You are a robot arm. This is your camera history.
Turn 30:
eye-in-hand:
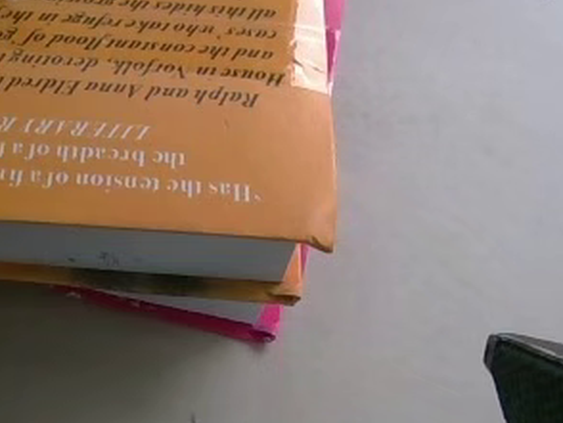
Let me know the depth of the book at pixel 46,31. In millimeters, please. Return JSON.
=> {"value_mm": 154}
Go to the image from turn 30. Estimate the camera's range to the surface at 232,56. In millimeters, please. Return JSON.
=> {"value_mm": 159}
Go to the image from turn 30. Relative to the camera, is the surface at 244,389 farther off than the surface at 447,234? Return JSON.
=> {"value": false}
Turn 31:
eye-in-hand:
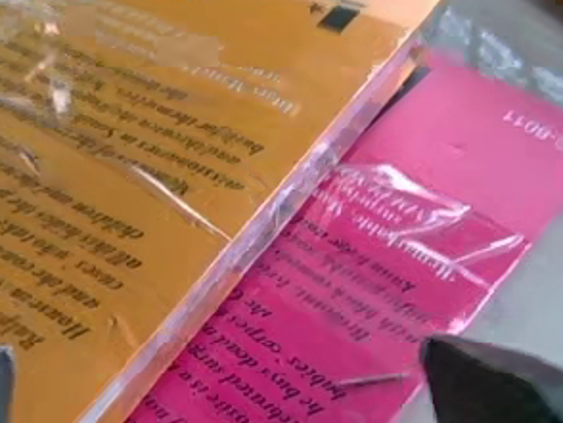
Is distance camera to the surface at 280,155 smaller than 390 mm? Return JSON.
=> {"value": true}
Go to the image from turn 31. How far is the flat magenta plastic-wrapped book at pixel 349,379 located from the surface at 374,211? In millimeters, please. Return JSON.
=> {"value_mm": 52}
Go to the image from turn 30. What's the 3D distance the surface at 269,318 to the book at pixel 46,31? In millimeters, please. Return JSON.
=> {"value_mm": 82}
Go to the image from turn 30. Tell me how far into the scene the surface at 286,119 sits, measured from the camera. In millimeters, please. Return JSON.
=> {"value_mm": 152}
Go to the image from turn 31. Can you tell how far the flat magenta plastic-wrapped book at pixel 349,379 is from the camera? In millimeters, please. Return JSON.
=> {"value_mm": 170}
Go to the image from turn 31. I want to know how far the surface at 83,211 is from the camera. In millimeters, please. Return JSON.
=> {"value_mm": 166}
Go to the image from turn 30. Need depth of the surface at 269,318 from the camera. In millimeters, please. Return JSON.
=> {"value_mm": 180}
